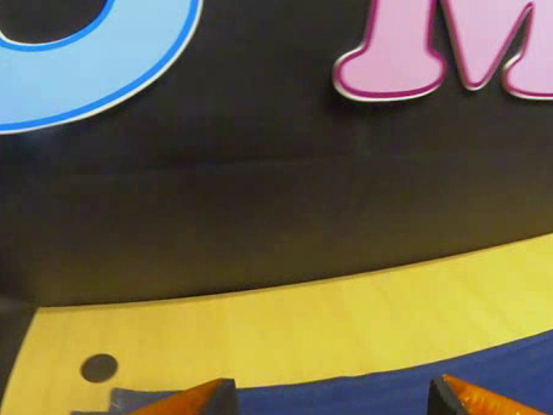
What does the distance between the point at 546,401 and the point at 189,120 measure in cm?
49.3

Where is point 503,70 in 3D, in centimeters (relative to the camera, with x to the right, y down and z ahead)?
(23.2, -16.6, 33.9)

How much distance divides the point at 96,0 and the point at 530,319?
2.080 feet

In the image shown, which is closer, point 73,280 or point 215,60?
point 215,60

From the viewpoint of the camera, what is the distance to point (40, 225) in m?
0.365

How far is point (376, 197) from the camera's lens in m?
0.435

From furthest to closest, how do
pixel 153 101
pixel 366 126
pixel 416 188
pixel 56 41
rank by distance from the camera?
1. pixel 416 188
2. pixel 366 126
3. pixel 153 101
4. pixel 56 41

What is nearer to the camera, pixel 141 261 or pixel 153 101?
pixel 153 101

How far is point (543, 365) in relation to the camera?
357 millimetres

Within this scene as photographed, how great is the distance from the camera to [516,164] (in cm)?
44.4

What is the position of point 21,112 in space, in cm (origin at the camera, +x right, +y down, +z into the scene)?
(-21.5, -8.7, 26.5)

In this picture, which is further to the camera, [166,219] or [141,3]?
[166,219]

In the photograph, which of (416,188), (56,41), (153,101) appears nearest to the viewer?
(56,41)

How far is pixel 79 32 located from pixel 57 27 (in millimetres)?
20

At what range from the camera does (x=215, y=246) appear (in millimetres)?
455

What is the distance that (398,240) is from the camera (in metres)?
0.507

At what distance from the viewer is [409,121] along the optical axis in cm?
36.7

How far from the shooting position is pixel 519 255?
567 millimetres

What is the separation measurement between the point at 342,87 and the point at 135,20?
0.186m

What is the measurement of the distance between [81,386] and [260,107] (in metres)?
0.421

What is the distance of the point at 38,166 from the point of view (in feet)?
1.020

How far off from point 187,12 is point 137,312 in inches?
17.42

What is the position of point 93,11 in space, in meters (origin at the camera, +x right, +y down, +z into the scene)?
(-0.143, -0.162, 0.234)
